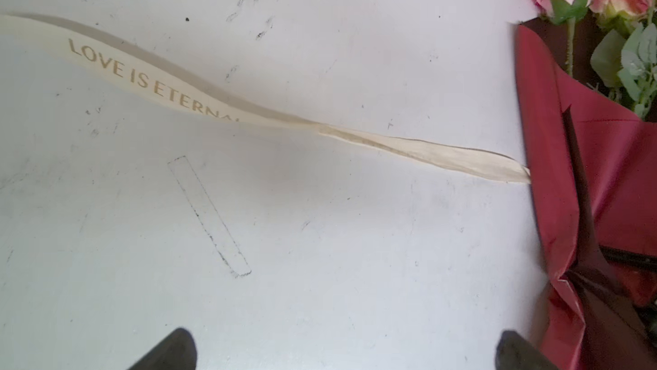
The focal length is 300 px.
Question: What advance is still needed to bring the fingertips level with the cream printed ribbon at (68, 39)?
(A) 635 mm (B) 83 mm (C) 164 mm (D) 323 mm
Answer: C

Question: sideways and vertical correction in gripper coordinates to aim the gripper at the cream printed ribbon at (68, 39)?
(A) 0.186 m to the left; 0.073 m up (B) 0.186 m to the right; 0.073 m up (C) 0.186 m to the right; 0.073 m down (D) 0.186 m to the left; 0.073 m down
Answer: A

